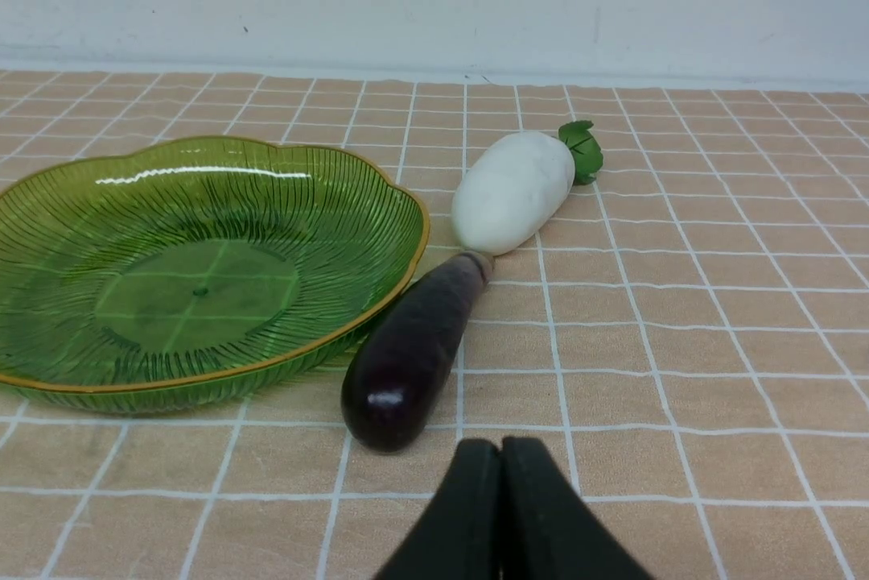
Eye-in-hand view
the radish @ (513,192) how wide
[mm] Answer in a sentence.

A gripper closing on the radish @ (513,192) needs an opening of about 58 mm.

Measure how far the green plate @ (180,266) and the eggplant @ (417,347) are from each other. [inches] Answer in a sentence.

The Euclidean distance from the green plate @ (180,266) to the eggplant @ (417,347) measures 7.4 in.

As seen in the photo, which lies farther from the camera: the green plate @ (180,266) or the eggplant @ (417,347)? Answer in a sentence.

Of the pair the green plate @ (180,266) and the eggplant @ (417,347), the one farther out is the green plate.

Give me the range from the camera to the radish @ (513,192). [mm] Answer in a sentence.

The range from the camera to the radish @ (513,192) is 427 mm.

